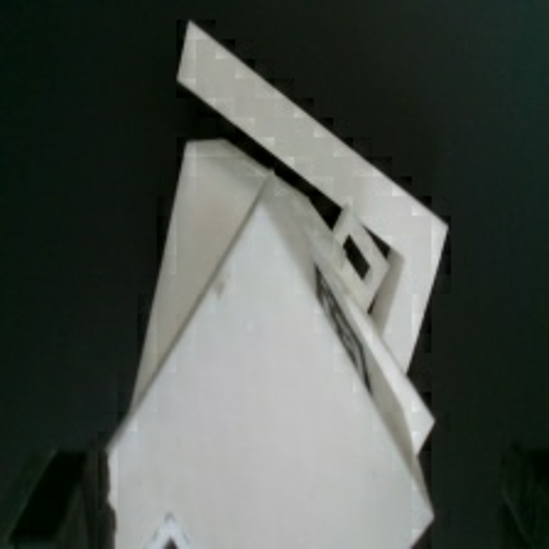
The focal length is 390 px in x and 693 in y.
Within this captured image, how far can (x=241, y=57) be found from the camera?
251mm

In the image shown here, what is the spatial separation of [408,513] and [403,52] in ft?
0.662

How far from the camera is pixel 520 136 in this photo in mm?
263

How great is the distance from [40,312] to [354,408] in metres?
0.248

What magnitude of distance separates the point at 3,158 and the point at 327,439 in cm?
25.7

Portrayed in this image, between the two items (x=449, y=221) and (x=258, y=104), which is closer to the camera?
(x=258, y=104)

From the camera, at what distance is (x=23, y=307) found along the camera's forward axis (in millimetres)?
264

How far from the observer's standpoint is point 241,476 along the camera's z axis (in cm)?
9.5

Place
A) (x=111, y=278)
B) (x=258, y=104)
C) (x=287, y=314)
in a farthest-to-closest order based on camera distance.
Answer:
(x=111, y=278), (x=258, y=104), (x=287, y=314)

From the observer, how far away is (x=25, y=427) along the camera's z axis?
10.72 inches

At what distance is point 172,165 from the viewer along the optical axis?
10.12 inches

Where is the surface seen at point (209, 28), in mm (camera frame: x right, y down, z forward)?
(-44, -87, 248)

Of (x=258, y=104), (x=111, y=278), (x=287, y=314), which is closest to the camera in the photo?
(x=287, y=314)

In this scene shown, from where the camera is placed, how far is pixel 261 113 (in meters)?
0.215

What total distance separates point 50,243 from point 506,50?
1.022ft

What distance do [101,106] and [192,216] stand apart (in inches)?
6.03

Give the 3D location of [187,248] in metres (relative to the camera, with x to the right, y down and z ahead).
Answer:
(-0.032, -0.004, 0.135)

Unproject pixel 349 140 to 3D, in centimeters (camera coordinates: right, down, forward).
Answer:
(4.7, -4.9, 25.9)

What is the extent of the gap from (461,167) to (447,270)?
0.041 metres

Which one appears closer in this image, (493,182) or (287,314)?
(287,314)

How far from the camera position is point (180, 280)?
0.446 ft

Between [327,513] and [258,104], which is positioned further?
[258,104]

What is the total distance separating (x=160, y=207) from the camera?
10.22 inches
